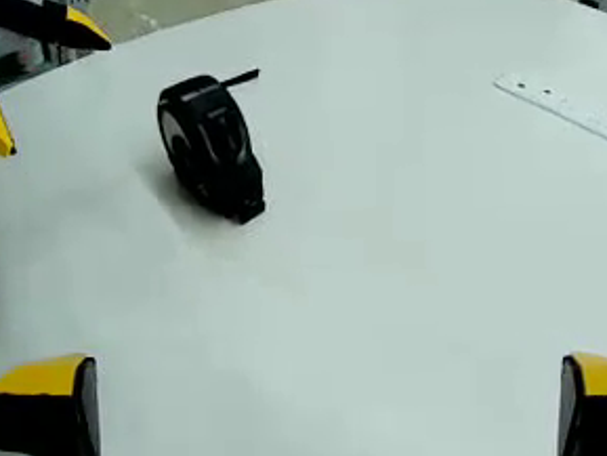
Find the distance between the surface at <444, 406> and the camera. (Unit: cm) Answer in JSON.
=> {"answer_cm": 21.6}
Give the 3D distance separating the surface at <156, 438> and the surface at <444, 406>. (Unit: cm) Answer in JSON.
=> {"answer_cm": 15.0}
What's the camera-distance offset of the surface at <292, 47> beyond the surface at <202, 385> (cm)? Answer in JSON.
=> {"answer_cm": 31.9}
